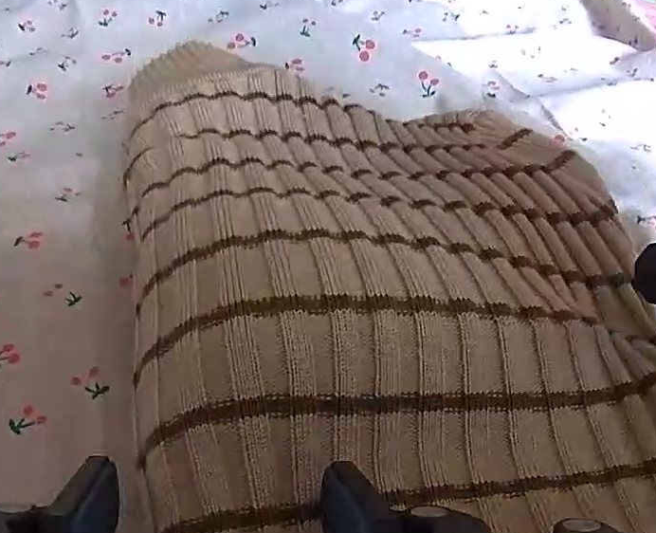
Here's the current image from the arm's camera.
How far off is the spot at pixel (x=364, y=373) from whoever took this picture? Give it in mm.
179 millimeters.
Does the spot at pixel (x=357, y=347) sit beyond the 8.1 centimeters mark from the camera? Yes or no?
Yes.
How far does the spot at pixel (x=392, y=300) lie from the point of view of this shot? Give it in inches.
7.6 inches.
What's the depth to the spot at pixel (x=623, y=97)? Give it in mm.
434 millimeters.
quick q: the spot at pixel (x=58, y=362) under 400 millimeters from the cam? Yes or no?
Yes.
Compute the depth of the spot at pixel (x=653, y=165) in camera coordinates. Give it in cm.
37.1 centimeters.
